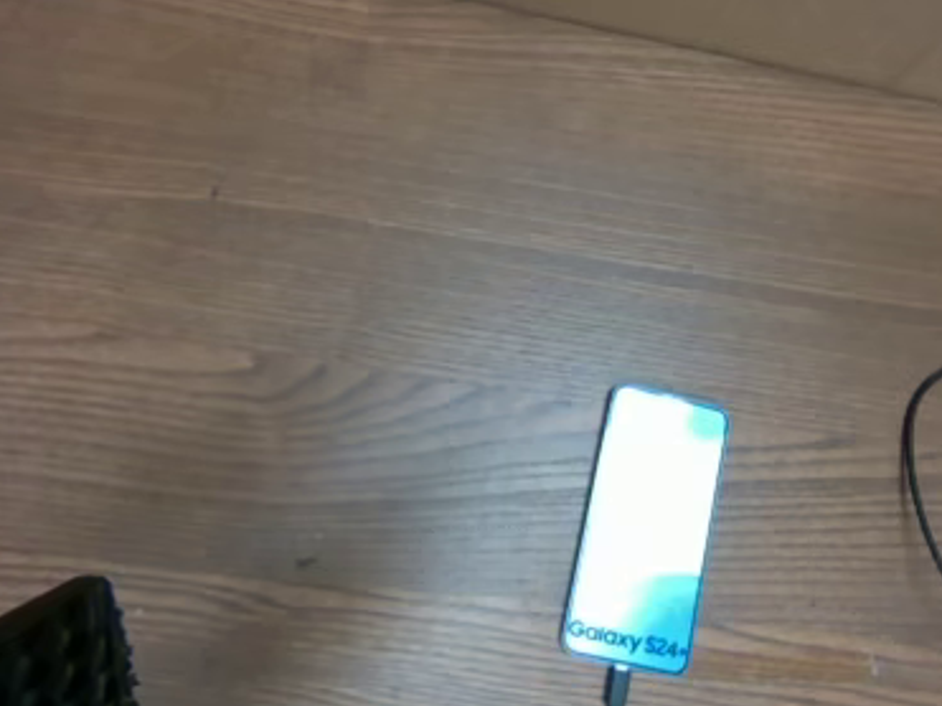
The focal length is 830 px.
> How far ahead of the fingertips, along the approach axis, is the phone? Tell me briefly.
Approximately 33.6 centimetres.
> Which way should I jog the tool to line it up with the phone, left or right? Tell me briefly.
I'd say right.
